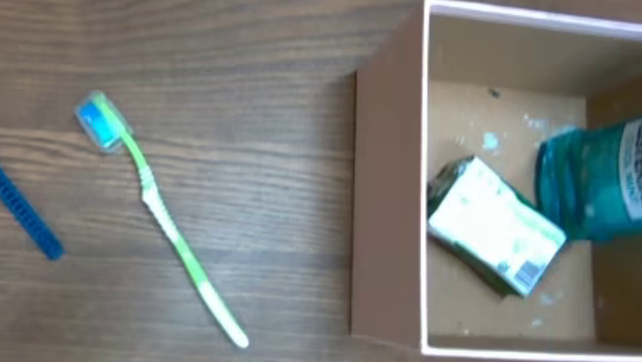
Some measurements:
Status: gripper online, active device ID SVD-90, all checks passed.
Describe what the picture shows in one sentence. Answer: A green and white toothbrush and part of a blue object lie on a brown wood-grain surface, beside an open box holding a teal container and a small green and white packet.
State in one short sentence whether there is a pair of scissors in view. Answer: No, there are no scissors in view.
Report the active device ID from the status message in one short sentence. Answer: The active device ID is SVD-90.
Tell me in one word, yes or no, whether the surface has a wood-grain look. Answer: Yes
Is distance camera to the container at [387, 208] smaller than 30 in? Answer: yes
From where the camera stands, is the surface at [21, 279] or the surface at [316, 27] closer? Answer: surface at [21, 279]
